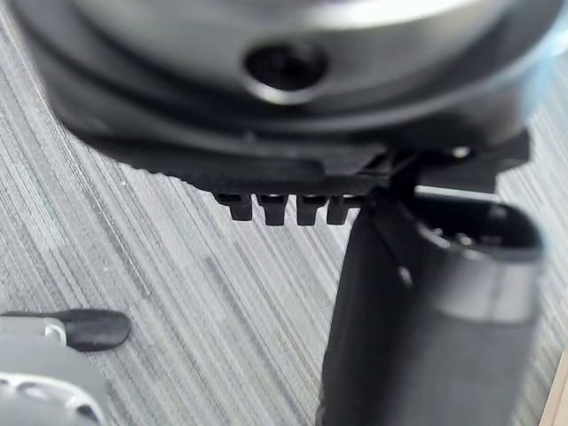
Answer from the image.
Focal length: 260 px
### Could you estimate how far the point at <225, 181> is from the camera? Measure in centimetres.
7.6 centimetres

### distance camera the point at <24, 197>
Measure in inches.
17.8 inches

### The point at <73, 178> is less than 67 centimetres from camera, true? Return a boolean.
true

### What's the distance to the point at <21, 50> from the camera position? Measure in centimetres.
47.7 centimetres

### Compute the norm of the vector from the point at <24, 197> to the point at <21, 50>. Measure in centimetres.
28.9 centimetres

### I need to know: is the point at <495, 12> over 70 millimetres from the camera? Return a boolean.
false

